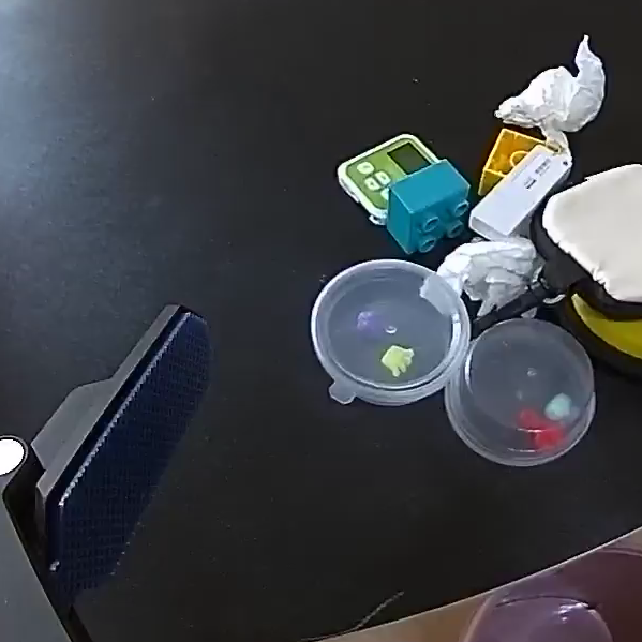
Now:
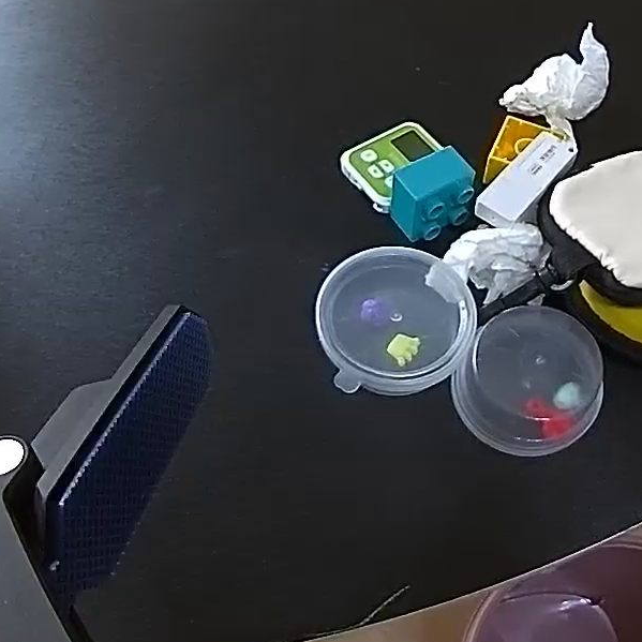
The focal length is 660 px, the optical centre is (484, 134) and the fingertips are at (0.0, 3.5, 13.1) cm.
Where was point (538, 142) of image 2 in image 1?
[533, 155]
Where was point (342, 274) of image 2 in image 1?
[338, 287]
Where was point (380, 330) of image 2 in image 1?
[374, 342]
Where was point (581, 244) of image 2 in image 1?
[573, 258]
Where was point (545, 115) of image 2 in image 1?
[540, 127]
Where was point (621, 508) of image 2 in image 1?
[611, 517]
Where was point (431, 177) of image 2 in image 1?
[427, 190]
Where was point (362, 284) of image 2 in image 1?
[358, 297]
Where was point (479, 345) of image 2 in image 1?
[472, 357]
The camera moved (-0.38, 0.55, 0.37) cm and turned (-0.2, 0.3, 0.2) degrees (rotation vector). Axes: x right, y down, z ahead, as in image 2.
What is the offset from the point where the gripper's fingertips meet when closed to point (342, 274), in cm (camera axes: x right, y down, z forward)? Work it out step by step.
In image 1: (338, 287)
Lens distortion: too large to triangulate
Estimated depth ≈ 24.8 cm
Right of the camera ≈ -5.5 cm
Down from the camera ≈ 5.5 cm
From the fingertips = (right, down, depth) − fingertips = (-5.5, 5.5, 24.8) − (0.0, 3.5, 13.1) = (-5.5, 2.0, 11.7) cm
Between the fingers? no
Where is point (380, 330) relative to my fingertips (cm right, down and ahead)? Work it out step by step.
In image 1: (374, 342)
Lens distortion: too large to triangulate
Estimated depth ≈ 25.2 cm
Right of the camera ≈ -4.1 cm
Down from the camera ≈ 7.8 cm
From the fingertips = (right, down, depth) − fingertips = (-4.1, 7.8, 25.2) − (0.0, 3.5, 13.1) = (-4.1, 4.3, 12.1) cm
Between the fingers? no
